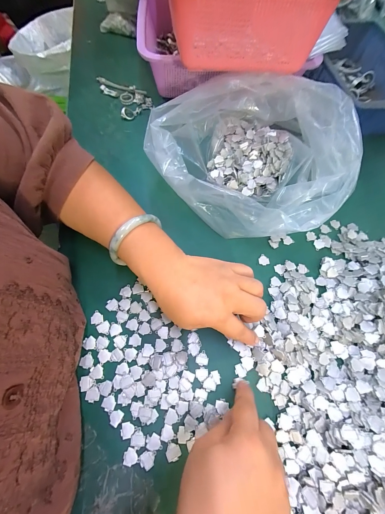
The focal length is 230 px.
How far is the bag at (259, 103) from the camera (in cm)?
31.6
